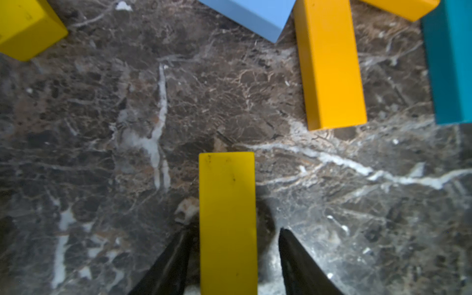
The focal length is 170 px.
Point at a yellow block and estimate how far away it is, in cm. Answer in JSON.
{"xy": [228, 240], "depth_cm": 8.8}
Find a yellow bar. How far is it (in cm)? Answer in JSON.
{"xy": [412, 9], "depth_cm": 11.1}
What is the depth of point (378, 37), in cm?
11.6
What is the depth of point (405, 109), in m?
0.12
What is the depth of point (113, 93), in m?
0.10
